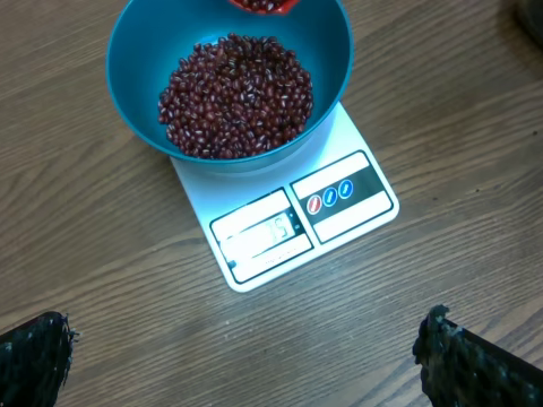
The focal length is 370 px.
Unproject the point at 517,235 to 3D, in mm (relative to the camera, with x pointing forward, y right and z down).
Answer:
(308, 199, 26)

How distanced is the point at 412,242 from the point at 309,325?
0.355 ft

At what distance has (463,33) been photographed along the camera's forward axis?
36.5 centimetres

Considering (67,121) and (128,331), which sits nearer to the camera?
(128,331)

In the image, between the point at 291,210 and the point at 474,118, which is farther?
the point at 474,118

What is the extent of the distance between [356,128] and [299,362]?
206 mm

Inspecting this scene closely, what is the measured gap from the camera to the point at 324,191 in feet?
0.99

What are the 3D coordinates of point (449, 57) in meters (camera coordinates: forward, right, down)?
(0.357, 0.168, -0.139)

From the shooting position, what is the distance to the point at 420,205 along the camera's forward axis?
317 millimetres

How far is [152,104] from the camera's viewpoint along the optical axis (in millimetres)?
290

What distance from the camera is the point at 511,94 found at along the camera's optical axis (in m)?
0.34

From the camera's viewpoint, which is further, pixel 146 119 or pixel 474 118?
pixel 474 118

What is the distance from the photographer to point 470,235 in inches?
12.17

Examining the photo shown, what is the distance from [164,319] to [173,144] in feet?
0.47

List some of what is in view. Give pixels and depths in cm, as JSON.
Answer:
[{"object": "flat white rectangular scale", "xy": [299, 244], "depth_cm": 29.4}]

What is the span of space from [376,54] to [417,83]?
0.159 ft

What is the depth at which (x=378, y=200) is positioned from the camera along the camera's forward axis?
302 mm

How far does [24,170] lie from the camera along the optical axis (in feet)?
1.10
